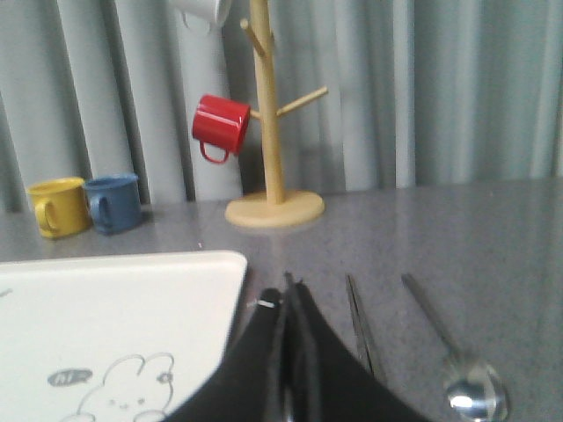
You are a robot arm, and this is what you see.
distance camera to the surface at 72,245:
23 inches
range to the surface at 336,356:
3 inches
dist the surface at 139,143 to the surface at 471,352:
24 inches
